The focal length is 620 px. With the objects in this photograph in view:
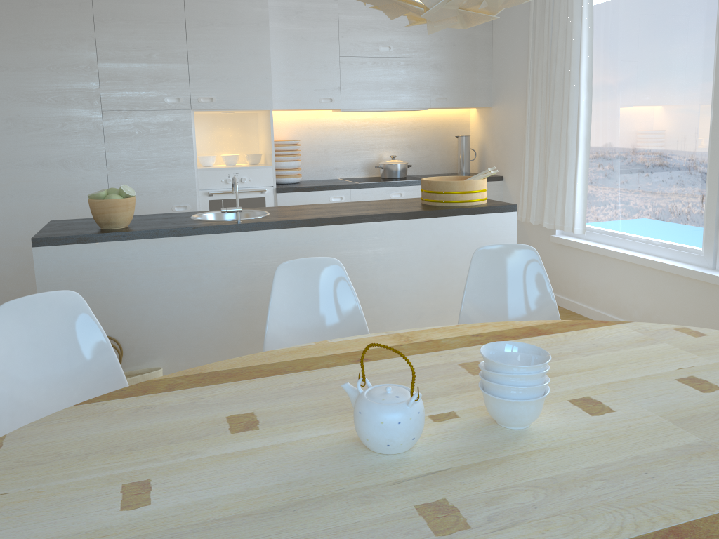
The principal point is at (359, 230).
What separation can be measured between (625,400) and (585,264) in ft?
10.4

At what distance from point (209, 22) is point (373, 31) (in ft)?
4.42

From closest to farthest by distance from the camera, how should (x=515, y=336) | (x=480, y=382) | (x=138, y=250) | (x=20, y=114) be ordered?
(x=480, y=382), (x=515, y=336), (x=138, y=250), (x=20, y=114)

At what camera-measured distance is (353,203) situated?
144 inches

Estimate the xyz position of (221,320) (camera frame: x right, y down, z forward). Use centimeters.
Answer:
(-66, 43, 297)

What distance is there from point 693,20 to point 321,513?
3.62 metres

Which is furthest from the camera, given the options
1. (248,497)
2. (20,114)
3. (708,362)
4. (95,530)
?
(20,114)

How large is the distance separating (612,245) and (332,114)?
2558 millimetres

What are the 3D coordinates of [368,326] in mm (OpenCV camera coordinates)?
(49, 501, 3227)

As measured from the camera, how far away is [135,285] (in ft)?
9.25

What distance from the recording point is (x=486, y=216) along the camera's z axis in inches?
132

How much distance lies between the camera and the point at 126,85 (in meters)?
4.34

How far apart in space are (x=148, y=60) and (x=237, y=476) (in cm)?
380

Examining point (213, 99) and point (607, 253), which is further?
point (213, 99)

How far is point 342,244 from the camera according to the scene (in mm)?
3115

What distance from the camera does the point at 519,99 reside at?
16.7 feet

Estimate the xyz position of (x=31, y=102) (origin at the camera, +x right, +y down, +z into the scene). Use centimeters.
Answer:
(-220, -85, 416)

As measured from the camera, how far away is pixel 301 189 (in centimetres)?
485

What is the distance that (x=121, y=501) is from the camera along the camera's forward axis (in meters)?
1.11

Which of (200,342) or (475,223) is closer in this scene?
(200,342)

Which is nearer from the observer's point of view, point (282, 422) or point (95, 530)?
point (95, 530)

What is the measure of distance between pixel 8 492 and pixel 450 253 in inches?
97.6

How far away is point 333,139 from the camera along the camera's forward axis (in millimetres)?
5488
